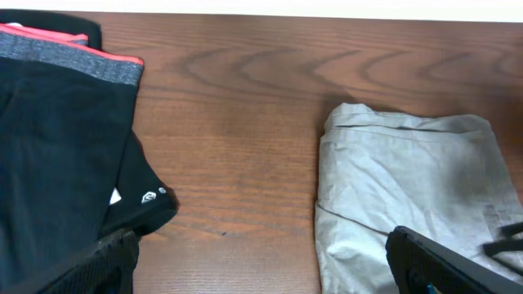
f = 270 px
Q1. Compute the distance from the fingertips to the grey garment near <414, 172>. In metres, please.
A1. 0.332

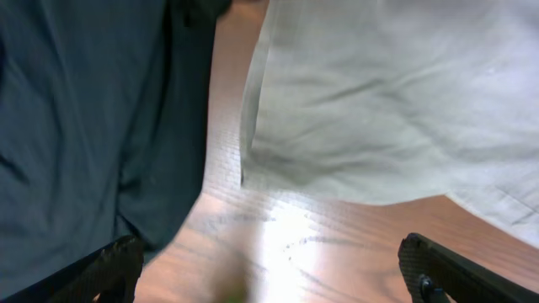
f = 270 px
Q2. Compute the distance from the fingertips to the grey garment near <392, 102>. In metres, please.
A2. 0.194

